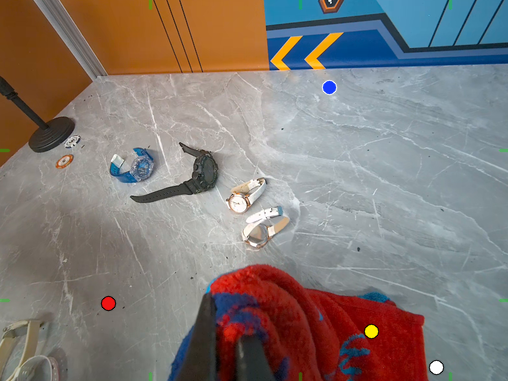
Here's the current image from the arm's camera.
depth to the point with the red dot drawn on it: 27.9 centimetres
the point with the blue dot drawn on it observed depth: 45.3 centimetres
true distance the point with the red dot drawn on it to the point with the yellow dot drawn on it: 31.1 centimetres
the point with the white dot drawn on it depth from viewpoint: 21.0 centimetres
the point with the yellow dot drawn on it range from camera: 21.7 centimetres
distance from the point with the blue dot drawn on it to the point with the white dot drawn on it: 41.9 centimetres
